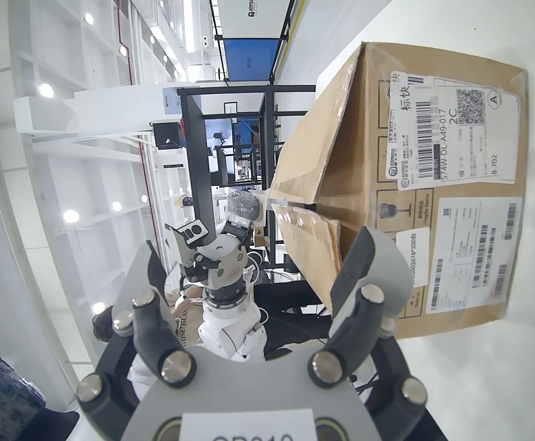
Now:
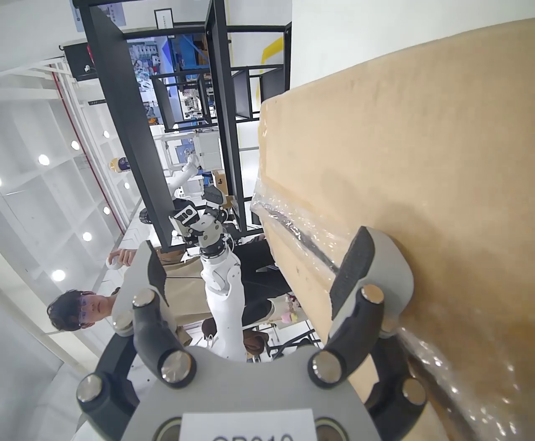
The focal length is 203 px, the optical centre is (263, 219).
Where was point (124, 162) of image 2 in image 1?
[187, 200]
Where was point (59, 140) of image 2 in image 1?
[132, 193]
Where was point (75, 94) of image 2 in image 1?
[153, 160]
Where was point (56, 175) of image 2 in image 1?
[123, 220]
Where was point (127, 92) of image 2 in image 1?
[200, 155]
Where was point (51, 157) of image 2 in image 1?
[123, 205]
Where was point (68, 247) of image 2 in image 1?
[114, 283]
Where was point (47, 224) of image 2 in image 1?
[104, 260]
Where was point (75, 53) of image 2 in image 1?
[161, 128]
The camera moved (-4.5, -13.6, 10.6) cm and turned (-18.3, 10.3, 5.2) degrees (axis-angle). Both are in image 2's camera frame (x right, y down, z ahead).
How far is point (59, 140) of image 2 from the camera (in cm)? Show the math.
In image 1: (132, 193)
Lens distortion: too large to triangulate
Depth ≈ 352.4 cm
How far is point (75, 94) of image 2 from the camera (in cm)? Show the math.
In image 1: (153, 160)
Lens distortion: too large to triangulate
Depth ≈ 341.0 cm
